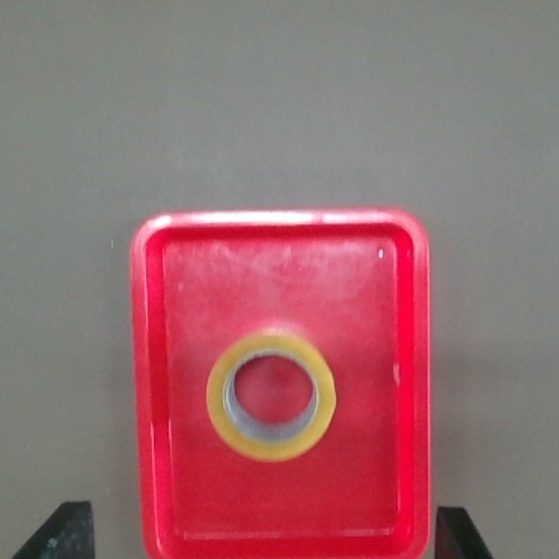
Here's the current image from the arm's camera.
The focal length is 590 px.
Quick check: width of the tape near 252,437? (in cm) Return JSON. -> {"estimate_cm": 11.2}
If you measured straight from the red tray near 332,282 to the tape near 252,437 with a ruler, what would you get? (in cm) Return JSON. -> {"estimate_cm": 16.0}
